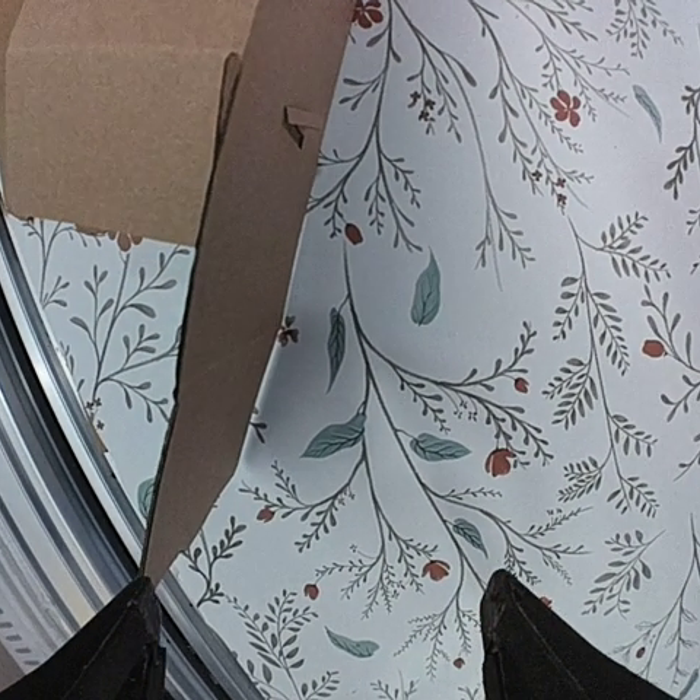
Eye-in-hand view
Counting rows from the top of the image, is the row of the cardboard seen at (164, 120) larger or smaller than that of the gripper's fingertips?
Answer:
smaller
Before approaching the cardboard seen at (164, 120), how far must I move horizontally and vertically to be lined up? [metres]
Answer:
left: 0.031 metres, then up: 0.091 metres
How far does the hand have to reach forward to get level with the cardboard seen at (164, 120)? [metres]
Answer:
0.036 metres
